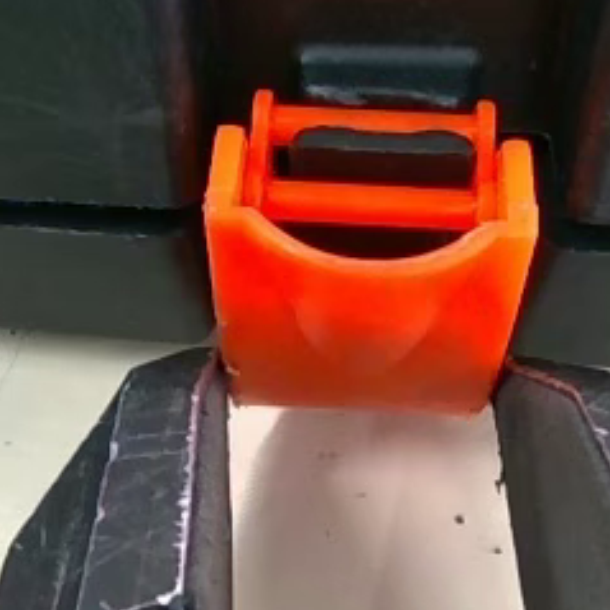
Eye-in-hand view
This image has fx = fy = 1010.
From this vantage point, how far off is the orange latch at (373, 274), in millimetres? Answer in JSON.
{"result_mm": 83}
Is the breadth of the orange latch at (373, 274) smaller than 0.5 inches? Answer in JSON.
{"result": false}
